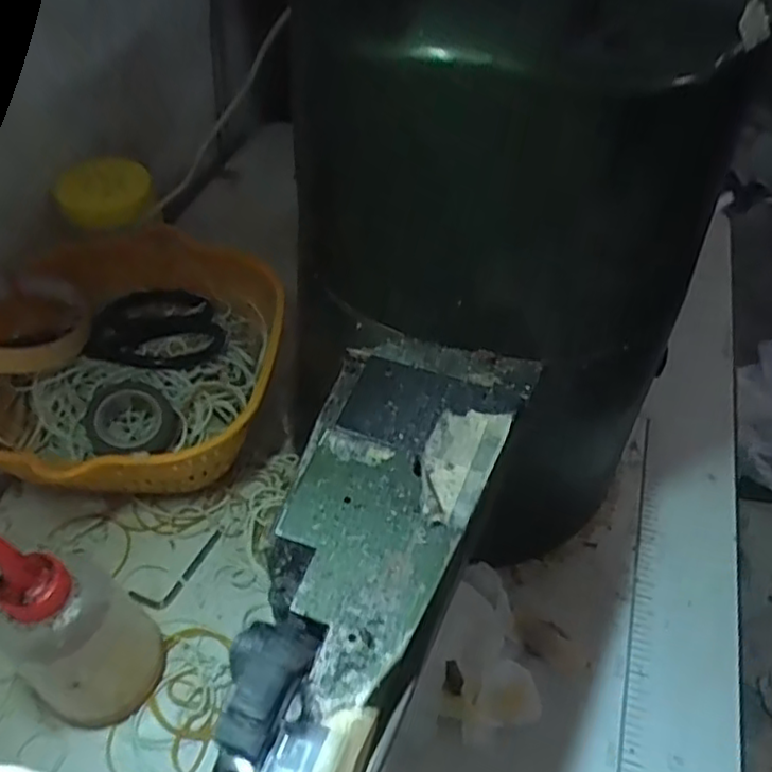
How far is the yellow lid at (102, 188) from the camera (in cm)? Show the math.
Edge pixels: (51, 191), (153, 191)
True size ≈ 7.9 cm
Size in the image = 153 - 51 = 102 px
Focal length ≈ 710 px
Distance from the camera = focal length · true size / size in the image = 710 · 7.9 / 102 = 55.0 cm
